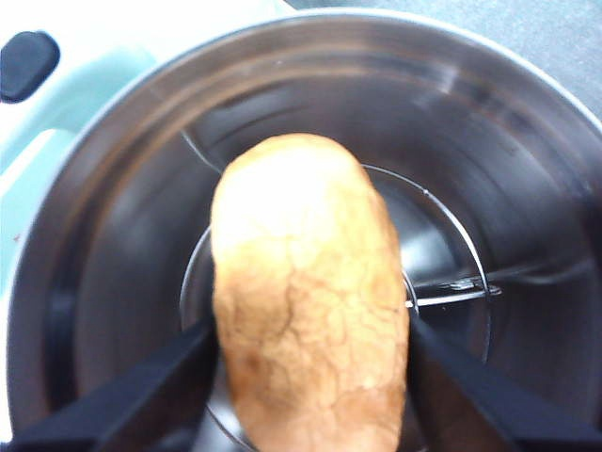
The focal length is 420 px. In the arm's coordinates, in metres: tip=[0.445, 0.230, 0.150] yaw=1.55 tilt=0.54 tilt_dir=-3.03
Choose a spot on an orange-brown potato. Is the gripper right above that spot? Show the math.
Orange-brown potato: at (306, 301)
Going straight down, the gripper lands at: (311, 326)
Gap right in the image ≈ 0.000 m
Gap up in the image ≈ 0.007 m
Image right, in the arm's axes = (cos(yaw), sin(yaw)) = (cos(1.55), sin(1.55)) = (0.021, 1.000)
Image up, in the arm's axes = (-sin(yaw), cos(yaw)) = (-1.000, 0.021)
Move = gap right · image right + gap up · image up = 0.000 · (0.021, 1.000) + 0.007 · (-1.000, 0.021) = (-0.007, 0.000) m
New position = tip + move = (0.445, 0.230) + (-0.007, 0.000) = (0.438, 0.230) m
Length of the move = √((-0.007)² + 0.000²) = 0.007 m
Lined up (within 0.02 m)? 0.007 < 0.02, so yes
